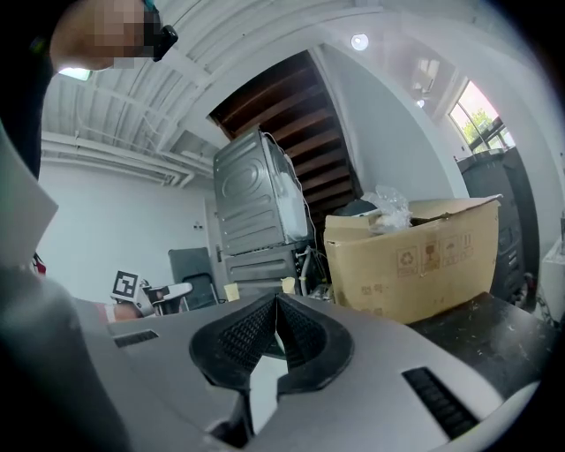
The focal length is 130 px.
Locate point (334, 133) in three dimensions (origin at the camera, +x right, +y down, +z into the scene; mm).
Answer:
(634, -1112, 1377)

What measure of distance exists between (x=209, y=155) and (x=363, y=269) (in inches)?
98.17

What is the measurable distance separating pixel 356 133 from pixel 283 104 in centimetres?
88.6

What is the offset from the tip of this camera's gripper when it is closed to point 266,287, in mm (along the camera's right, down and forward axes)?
(-81, 295, 596)

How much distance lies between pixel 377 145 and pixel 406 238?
1.110 meters

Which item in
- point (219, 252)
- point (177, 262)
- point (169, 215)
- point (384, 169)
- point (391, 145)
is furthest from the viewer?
point (219, 252)

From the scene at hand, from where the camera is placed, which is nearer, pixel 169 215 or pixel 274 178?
pixel 274 178

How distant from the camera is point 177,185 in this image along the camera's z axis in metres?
1.912

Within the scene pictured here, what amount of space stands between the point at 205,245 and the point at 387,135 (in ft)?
8.968

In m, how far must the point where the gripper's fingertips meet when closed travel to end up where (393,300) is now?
0.350

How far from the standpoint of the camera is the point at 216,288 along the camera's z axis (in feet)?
6.471

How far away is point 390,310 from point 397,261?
0.456 ft

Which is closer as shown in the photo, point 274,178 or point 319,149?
point 274,178

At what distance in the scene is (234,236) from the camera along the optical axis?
816mm

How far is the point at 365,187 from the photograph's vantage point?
1.815 meters

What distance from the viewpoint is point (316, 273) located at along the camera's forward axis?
803 mm

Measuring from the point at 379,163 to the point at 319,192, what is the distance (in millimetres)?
1099

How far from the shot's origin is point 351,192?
196.1 centimetres

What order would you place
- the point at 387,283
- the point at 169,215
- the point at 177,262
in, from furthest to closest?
the point at 169,215
the point at 177,262
the point at 387,283

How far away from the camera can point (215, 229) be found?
7.991ft

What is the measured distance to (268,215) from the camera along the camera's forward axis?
717 millimetres

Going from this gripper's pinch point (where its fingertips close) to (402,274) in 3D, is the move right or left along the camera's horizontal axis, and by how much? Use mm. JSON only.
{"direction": "right", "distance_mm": 289}

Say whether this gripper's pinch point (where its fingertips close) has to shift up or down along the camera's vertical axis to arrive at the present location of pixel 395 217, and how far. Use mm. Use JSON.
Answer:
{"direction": "up", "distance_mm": 75}

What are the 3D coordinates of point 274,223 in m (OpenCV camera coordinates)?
(-0.037, -0.007, 0.699)

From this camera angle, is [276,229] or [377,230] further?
[276,229]

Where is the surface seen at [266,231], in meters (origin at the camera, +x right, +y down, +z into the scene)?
(-0.085, 0.036, 0.717)

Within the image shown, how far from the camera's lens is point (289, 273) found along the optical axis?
649mm
